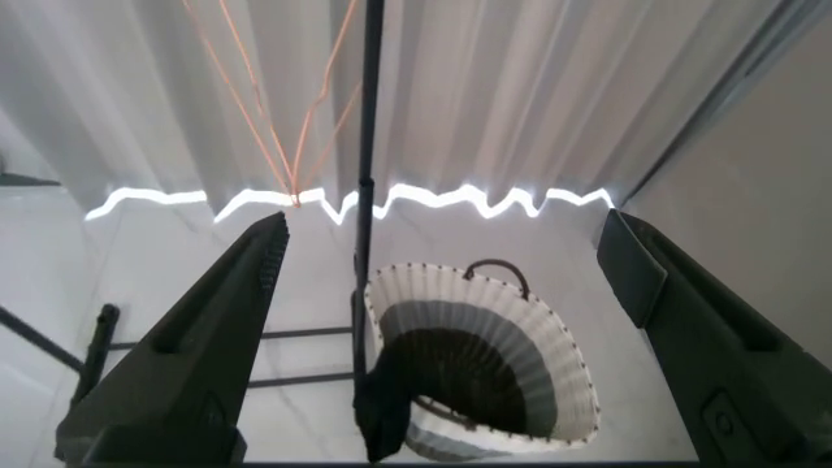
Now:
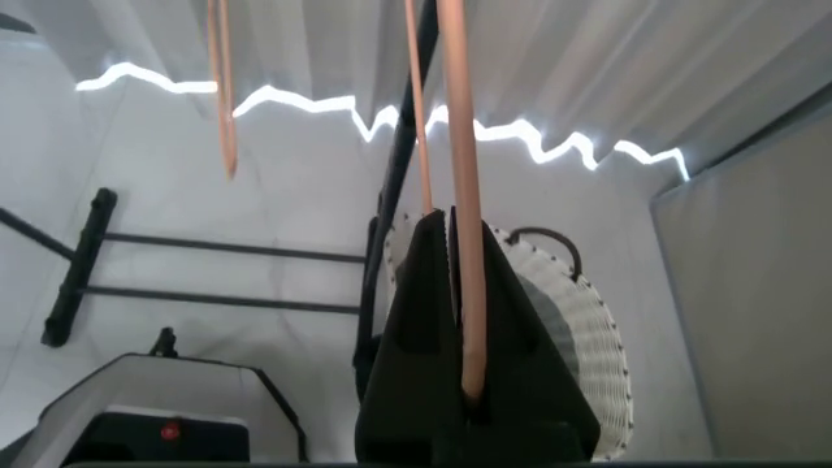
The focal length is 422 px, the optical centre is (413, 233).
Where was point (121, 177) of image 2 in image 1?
[122, 292]
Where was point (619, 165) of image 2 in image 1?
[556, 210]
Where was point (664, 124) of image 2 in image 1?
[582, 168]
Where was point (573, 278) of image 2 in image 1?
[525, 297]
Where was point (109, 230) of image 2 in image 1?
[114, 341]
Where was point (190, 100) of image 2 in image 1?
[178, 216]
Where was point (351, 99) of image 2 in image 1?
[320, 191]
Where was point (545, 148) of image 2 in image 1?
[490, 205]
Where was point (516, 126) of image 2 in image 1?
[463, 191]
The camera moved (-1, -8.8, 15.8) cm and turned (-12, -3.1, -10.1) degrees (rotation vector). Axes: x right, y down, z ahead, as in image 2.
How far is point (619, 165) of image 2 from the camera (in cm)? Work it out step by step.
Match in image 1: (556, 210)
Lens distortion: small
Corrected for the turn = (556, 210) rotated by (12, 3.1, 10.1) degrees = (596, 147)
Shift in x = 596 - 619 = -23 px
Pixels from centre = 596 - 413 = 183 px
Depth = (focal length * move right - pixels from centre * move ahead) / shift = (422 * (-1) - 183 * 15.8) / (-23) = (-422 - 2891.4) / (-23) = -3313.4 / (-23) = 144.1 cm
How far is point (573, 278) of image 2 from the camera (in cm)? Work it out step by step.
Match in image 1: (525, 297)
Lens distortion: small
Corrected for the turn = (525, 297) rotated by (12, 3.1, 10.1) degrees = (543, 229)
Shift in y = 229 - 278 = -49 px
Pixels from centre = 229 - 233 = -4 px
Depth = (focal length * move down - pixels from centre * move ahead) / shift = (422 * (-8.8) - (-4) * 15.8) / (-49) = (-3713.6 - (-63.2)) / (-49) = -3650.4 / (-49) = 74.5 cm
